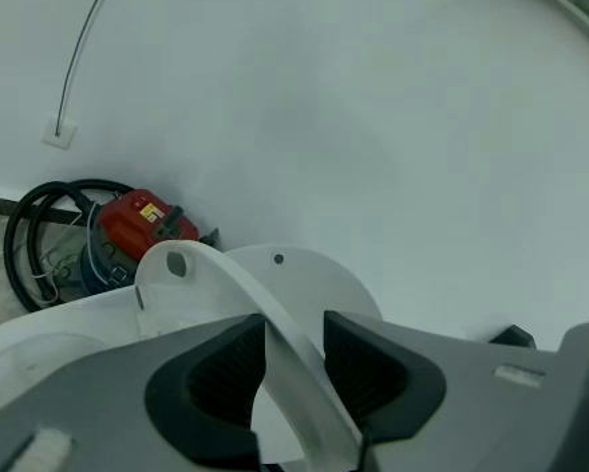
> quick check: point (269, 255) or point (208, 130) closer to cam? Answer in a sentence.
It looks like point (269, 255) is nearer.
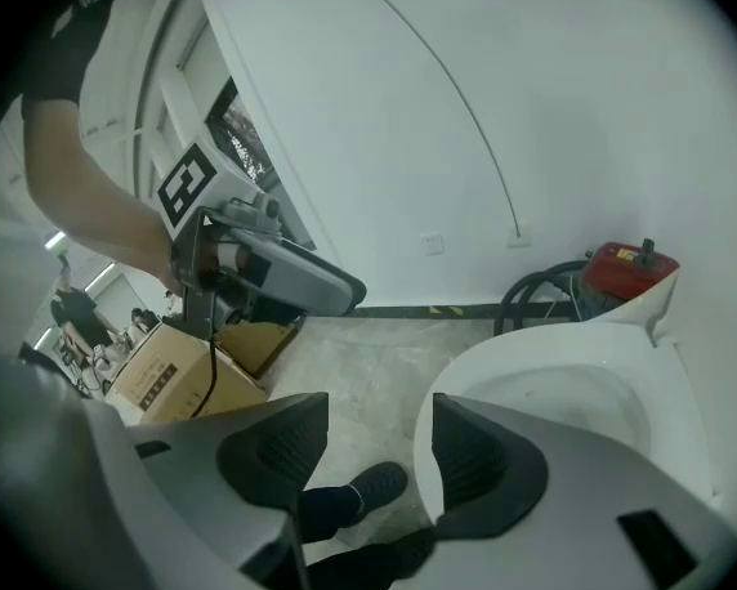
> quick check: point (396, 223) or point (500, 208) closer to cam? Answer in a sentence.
It looks like point (500, 208) is nearer.
